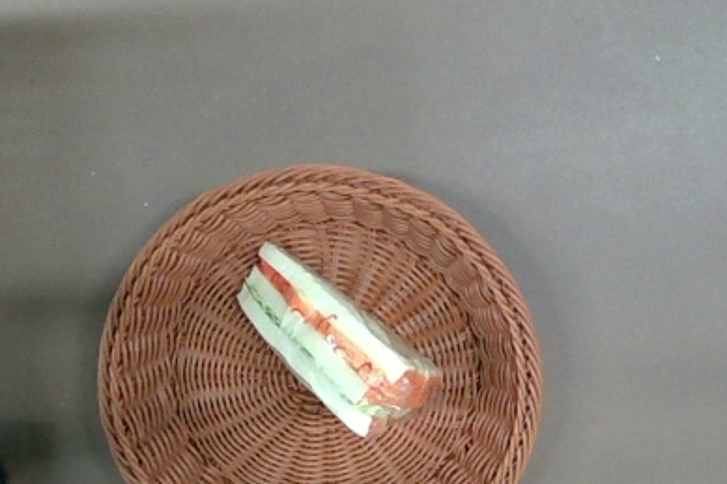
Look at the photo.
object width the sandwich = 55 millimetres
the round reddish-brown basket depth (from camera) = 512 millimetres
